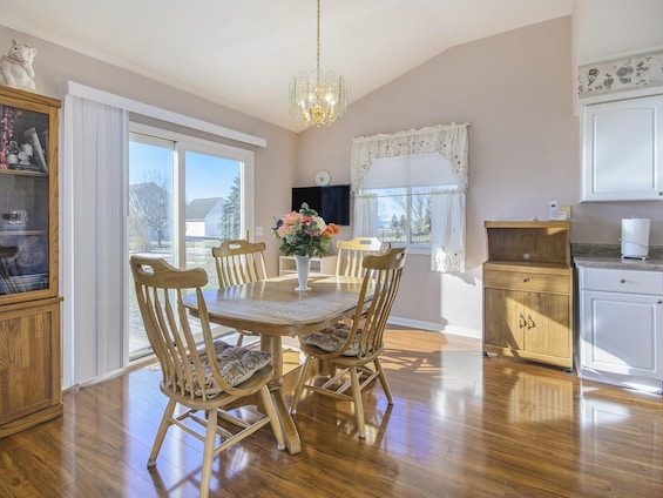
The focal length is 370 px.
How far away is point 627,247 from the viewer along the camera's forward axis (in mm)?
3145

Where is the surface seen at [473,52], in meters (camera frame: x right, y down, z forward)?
(1.50, -2.08, 3.99)

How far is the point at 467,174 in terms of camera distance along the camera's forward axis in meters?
4.01

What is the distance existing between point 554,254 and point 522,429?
78.1 inches

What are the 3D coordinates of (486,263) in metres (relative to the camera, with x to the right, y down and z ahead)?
(1.41, 0.13, 3.46)

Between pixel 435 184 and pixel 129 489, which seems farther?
pixel 435 184

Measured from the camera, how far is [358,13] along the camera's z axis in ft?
10.5

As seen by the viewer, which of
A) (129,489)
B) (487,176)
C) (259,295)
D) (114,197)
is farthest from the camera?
(487,176)

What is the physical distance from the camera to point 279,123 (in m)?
4.70

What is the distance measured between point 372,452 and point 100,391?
200cm

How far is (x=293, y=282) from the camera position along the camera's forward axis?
2.85 meters

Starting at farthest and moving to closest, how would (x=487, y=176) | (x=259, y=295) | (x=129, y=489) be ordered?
(x=487, y=176) → (x=259, y=295) → (x=129, y=489)

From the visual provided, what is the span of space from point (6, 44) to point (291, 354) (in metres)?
2.93

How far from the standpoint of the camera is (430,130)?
4146 mm

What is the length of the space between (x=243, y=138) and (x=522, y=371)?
11.6 feet

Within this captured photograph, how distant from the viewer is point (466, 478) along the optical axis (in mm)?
1781

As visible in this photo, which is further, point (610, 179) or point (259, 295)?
point (610, 179)

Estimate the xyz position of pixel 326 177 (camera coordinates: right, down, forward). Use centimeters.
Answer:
(-7, -93, 486)

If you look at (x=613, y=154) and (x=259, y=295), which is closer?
(x=259, y=295)

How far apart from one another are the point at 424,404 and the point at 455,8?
11.1ft

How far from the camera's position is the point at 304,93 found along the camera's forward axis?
2.71 meters

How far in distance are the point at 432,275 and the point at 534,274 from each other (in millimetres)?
1225

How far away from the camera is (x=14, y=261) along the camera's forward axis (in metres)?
2.13
